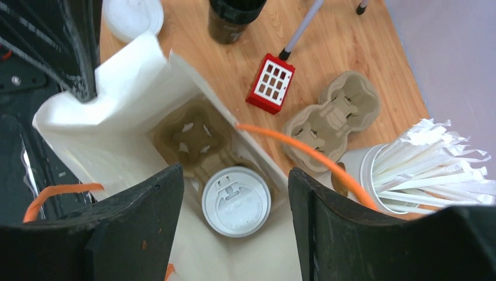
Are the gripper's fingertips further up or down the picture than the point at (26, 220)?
Up
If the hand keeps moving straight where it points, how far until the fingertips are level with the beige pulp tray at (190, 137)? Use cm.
Approximately 17.6 centimeters
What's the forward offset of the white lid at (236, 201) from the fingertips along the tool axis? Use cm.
Approximately 5.7 centimeters
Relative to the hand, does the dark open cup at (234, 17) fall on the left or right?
Left
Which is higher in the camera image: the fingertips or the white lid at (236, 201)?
The fingertips
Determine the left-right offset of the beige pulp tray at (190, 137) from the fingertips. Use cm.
Left by 8.2 centimeters
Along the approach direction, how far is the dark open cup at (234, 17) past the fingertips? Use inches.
Approximately 11.9 inches
